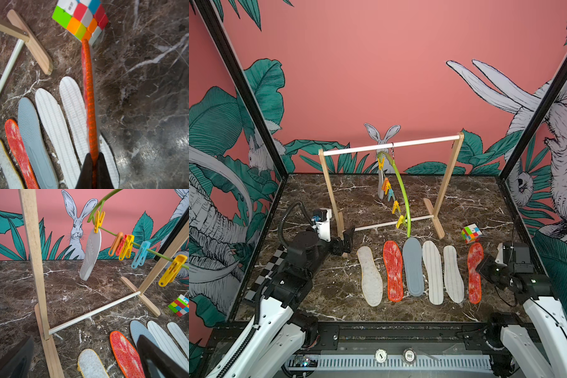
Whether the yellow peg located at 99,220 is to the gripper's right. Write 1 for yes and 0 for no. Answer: 1
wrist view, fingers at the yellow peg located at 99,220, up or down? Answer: Up
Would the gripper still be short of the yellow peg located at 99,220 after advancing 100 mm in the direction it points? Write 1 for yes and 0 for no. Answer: 1
